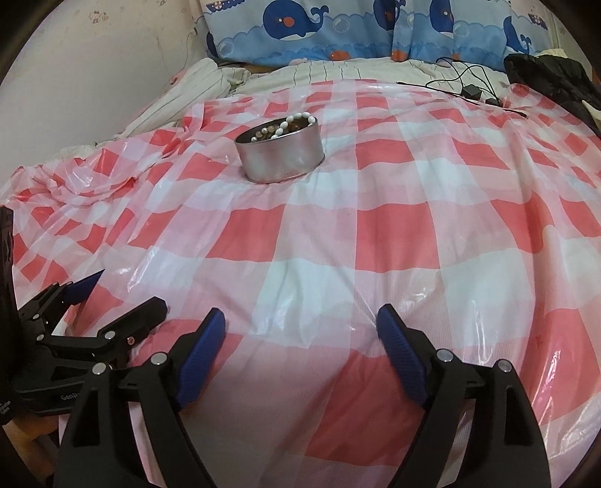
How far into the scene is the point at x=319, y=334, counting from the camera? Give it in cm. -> 11.0
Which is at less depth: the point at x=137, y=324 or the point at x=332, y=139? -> point at x=137, y=324
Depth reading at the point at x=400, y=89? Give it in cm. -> 40.3
